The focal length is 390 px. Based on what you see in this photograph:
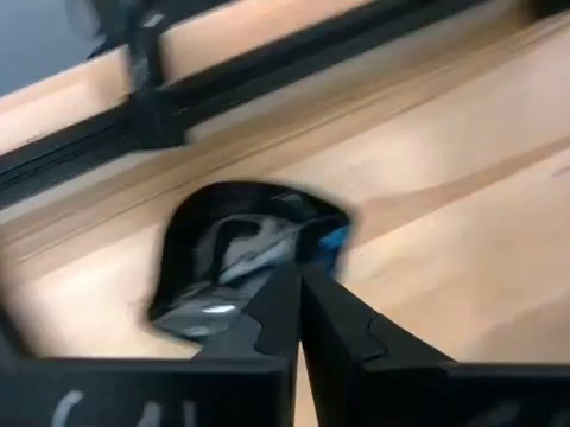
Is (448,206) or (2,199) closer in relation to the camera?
(2,199)

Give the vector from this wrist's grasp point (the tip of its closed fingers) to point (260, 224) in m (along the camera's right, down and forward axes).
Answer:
(-0.018, -0.014, 0.079)

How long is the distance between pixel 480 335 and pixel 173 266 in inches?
7.30

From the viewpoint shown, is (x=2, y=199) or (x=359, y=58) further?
(x=359, y=58)

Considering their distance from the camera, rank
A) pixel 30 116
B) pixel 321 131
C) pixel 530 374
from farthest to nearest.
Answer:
pixel 321 131
pixel 30 116
pixel 530 374

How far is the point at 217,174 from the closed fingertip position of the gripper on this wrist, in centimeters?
9.5

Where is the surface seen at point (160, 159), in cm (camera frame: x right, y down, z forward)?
(-5.9, -2.6, 18.1)

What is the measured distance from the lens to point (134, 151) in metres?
0.172

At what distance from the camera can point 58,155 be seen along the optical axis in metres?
0.164

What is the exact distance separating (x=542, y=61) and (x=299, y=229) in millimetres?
167

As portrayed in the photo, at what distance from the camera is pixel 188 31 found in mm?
166

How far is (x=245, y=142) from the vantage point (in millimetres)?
188

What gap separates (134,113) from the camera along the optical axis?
162 mm

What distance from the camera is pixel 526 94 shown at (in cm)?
21.9

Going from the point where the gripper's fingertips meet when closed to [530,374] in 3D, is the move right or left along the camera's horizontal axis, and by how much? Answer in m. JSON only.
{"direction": "right", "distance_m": 0.017}

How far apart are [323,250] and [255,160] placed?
5.7 cm

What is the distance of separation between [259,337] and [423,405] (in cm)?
2.8

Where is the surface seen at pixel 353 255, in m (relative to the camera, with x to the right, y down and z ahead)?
(0.037, 0.023, 0.209)

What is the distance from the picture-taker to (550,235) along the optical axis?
0.771 feet

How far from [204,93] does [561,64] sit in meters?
0.200

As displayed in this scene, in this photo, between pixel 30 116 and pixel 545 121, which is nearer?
pixel 30 116

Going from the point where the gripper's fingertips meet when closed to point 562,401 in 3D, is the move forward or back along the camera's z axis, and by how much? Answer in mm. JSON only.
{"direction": "back", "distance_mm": 72}

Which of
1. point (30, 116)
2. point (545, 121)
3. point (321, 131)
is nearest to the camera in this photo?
point (30, 116)

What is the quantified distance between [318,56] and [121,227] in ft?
0.401

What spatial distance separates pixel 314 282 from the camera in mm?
91

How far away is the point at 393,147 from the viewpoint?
0.680ft

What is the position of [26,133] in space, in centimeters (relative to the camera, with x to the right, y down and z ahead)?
(-11.1, -3.5, 16.0)
